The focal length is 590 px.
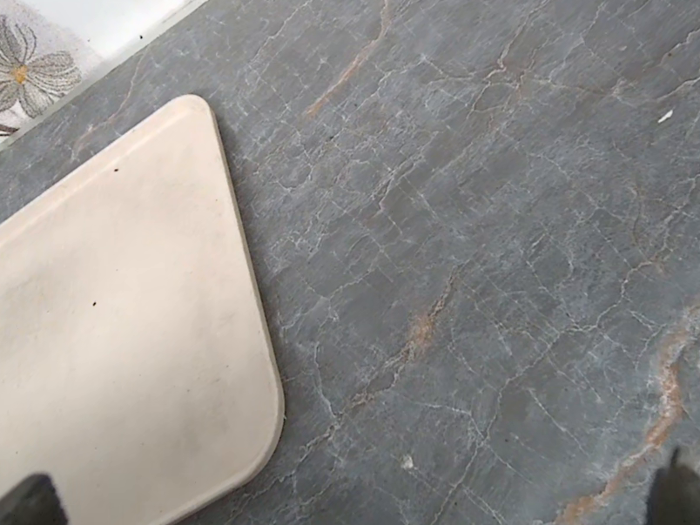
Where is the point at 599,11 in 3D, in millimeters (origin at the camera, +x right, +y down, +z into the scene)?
(142, -134, 319)

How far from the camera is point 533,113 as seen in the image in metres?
0.319

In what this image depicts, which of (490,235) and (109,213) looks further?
(109,213)

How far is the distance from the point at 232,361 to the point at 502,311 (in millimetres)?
158

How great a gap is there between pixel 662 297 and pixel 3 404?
425mm

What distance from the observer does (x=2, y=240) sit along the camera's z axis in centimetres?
50.1

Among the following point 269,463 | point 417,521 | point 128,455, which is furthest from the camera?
point 128,455

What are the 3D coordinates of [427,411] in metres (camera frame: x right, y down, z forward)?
(0.038, 0.065, 0.297)

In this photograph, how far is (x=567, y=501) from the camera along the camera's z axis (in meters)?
0.260

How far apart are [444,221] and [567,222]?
6.4cm

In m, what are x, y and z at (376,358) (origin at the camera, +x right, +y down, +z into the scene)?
(0.014, 0.044, 0.318)

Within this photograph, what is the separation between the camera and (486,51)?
0.346 meters

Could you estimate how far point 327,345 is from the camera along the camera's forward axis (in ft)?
1.094

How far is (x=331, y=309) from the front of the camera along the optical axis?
0.339 meters

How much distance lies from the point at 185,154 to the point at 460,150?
0.211m

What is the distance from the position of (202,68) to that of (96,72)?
0.179 m

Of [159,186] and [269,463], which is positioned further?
[159,186]

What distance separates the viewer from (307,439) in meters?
0.322

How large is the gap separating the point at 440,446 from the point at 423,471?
1.3 cm

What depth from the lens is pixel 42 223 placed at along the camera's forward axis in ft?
1.596

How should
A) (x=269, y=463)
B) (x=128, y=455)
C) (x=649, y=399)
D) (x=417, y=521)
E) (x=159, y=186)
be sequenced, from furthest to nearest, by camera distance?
(x=159, y=186) > (x=128, y=455) > (x=269, y=463) > (x=417, y=521) > (x=649, y=399)

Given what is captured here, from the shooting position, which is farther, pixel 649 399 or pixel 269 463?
pixel 269 463

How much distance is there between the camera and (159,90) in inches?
19.00
